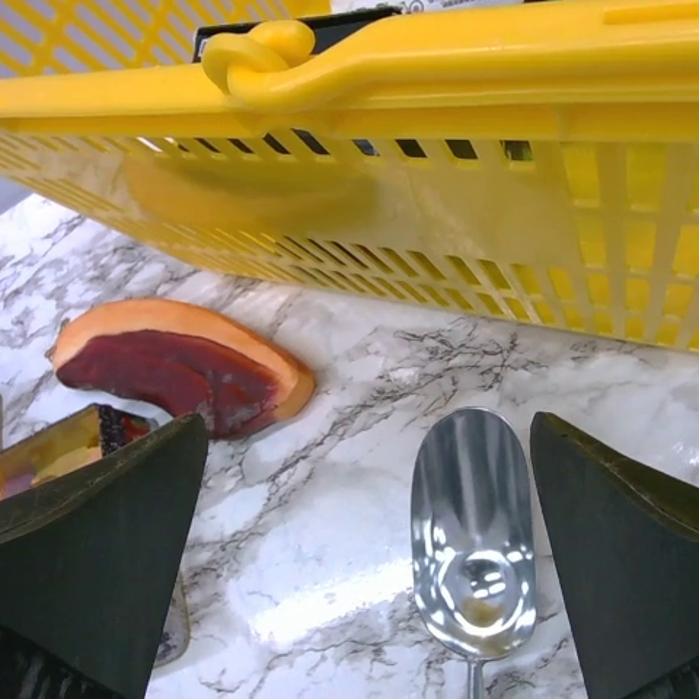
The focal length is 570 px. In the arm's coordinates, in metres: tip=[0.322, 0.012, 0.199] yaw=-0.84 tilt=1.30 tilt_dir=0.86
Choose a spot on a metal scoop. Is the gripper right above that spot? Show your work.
Metal scoop: at (469, 498)
Spot straight below the gripper: (500, 500)
Error right in the picture ≈ -0.014 m
Error up in the picture ≈ 0.001 m
Picture right, in the arm's axes = (cos(yaw), sin(yaw)) = (cos(-0.84), sin(-0.84)) = (0.667, -0.745)
Picture up, in the arm's axes = (-sin(yaw), cos(yaw)) = (0.745, 0.667)
Move = error right × picture right + error up × picture up = -0.014 × (0.667, -0.745) + 0.001 × (0.745, 0.667) = (-0.009, 0.011) m
Target = tip + move = (0.322, 0.012) + (-0.009, 0.011) = (0.313, 0.023) m
Distance to move = √((-0.009)² + 0.011²) = 0.014 m
Lined up (within 0.02 m)? 0.014 < 0.02, so yes
